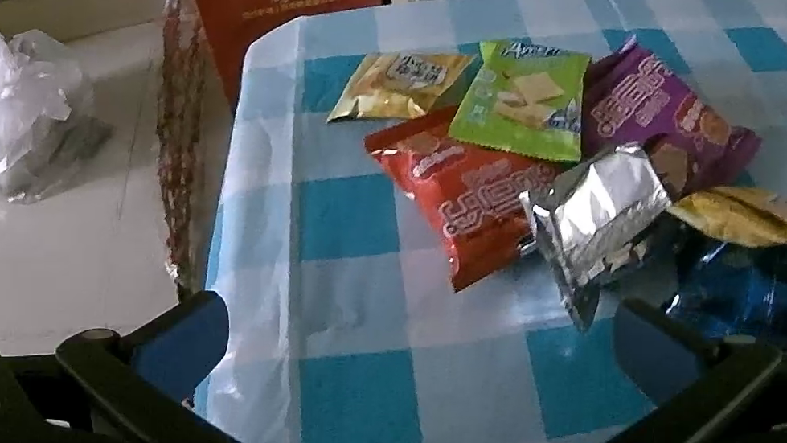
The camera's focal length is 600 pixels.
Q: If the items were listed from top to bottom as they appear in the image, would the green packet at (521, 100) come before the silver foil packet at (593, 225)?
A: Yes
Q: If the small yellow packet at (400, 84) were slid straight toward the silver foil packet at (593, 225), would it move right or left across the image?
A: Right
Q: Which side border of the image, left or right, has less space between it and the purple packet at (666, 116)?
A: Right
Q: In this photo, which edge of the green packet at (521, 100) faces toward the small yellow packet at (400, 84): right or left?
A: Left
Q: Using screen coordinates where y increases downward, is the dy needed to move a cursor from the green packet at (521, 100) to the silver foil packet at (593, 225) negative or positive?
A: Positive
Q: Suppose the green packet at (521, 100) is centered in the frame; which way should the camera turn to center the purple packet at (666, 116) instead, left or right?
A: Right
